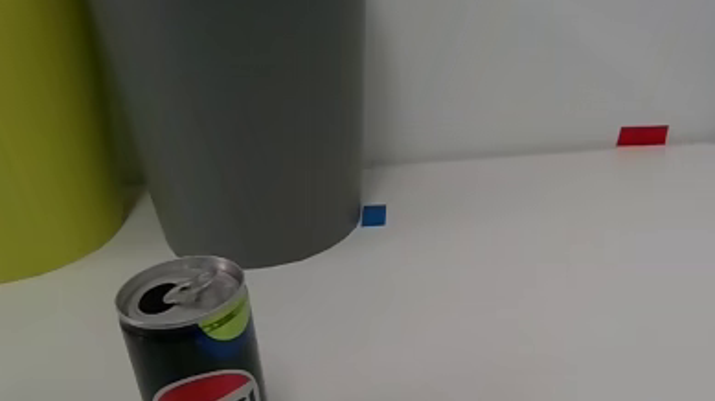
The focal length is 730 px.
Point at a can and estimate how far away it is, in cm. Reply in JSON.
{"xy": [192, 344], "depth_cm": 27.5}
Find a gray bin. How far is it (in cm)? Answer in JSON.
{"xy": [238, 74], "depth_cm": 44.2}
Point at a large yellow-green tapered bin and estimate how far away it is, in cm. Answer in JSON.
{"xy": [21, 148], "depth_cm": 49.2}
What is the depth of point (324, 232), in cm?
52.6
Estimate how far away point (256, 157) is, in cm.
47.5
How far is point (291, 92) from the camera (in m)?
0.460
